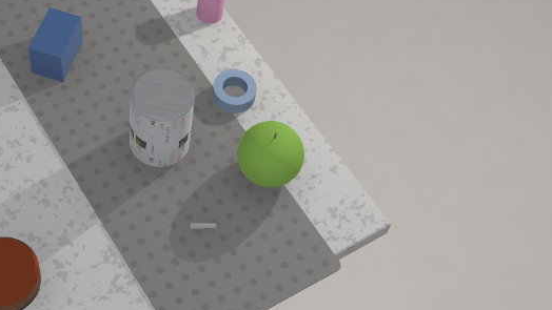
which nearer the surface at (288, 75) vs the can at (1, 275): the can at (1, 275)
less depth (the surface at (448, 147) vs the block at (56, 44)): the block at (56, 44)
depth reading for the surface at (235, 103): 1.2 meters
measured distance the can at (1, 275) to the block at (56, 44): 0.3 meters
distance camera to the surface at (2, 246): 1.1 meters
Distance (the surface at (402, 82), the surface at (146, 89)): 1.2 meters
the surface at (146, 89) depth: 1.1 meters
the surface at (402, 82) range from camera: 2.3 meters
